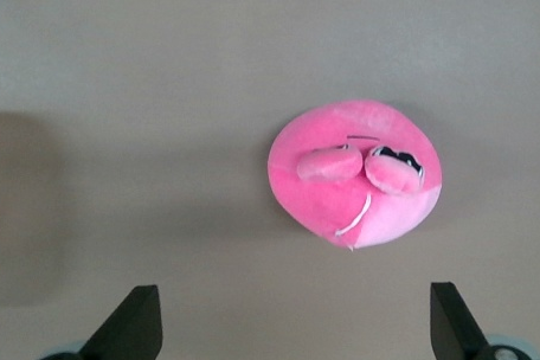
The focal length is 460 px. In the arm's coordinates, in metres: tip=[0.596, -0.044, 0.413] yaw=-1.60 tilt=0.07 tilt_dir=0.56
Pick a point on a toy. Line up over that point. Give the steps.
Toy: at (353, 169)
Spot straight below the gripper: (322, 177)
Offset right in the image ≈ 0.027 m
Offset up in the image ≈ 0.006 m
Image right, in the arm's axes = (cos(yaw), sin(yaw)) = (cos(-1.60), sin(-1.60)) = (-0.029, -1.000)
Image up, in the arm's axes = (-sin(yaw), cos(yaw)) = (1.000, -0.029)
Move = offset right × image right + offset up × image up = 0.027 × (-0.029, -1.000) + 0.006 × (1.000, -0.029) = (0.005, -0.027) m
Goal = tip + move = (0.596, -0.044) + (0.005, -0.027) = (0.601, -0.071) m
Distance to move = √(0.005² + (-0.027)²) = 0.027 m
Lined up already (within 0.02 m)? 0.027 ≥ 0.02, so no
